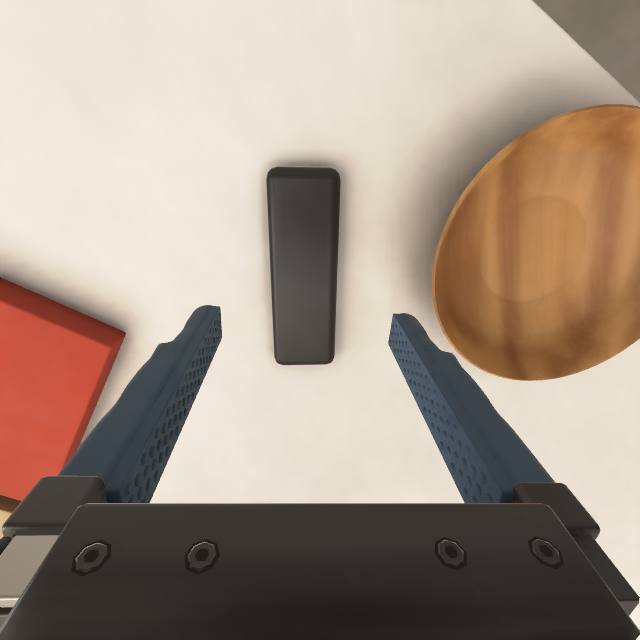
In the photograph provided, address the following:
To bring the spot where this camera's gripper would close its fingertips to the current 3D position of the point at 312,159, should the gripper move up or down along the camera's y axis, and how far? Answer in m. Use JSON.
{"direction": "up", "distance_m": 0.111}

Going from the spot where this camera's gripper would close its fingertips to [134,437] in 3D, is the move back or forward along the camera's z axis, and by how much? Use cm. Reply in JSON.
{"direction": "back", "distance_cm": 8.4}

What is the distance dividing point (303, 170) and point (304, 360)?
0.459 ft

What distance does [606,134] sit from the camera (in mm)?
215

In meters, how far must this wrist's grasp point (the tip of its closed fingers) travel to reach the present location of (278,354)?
0.115

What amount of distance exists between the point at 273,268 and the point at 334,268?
0.044 metres

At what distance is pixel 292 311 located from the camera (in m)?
0.262

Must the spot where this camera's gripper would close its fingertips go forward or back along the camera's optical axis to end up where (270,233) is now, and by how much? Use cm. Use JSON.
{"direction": "forward", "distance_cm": 7.3}

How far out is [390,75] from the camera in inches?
8.60

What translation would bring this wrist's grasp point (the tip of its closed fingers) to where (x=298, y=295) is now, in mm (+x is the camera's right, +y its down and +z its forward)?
(-10, -21, 89)

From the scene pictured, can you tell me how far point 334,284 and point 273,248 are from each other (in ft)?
0.168

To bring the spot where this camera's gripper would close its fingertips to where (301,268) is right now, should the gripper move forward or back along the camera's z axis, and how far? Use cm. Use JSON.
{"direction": "forward", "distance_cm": 8.1}

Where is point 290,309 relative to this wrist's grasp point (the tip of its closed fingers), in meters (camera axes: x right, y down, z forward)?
(-0.016, -0.010, 0.093)

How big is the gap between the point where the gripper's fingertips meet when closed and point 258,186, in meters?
0.124

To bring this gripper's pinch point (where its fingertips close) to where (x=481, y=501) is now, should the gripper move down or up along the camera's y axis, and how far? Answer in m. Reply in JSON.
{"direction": "down", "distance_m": 0.042}

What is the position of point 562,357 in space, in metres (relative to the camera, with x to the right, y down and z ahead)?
(0.188, 0.029, 0.271)

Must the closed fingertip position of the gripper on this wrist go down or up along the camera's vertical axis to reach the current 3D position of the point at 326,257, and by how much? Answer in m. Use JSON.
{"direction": "up", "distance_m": 0.047}

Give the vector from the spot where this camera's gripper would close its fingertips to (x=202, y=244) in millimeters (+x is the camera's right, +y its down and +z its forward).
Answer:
(-79, -58, 86)

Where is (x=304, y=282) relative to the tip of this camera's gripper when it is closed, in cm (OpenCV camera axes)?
(-0.5, -3.0, 8.5)

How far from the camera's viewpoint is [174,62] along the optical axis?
21.0 cm
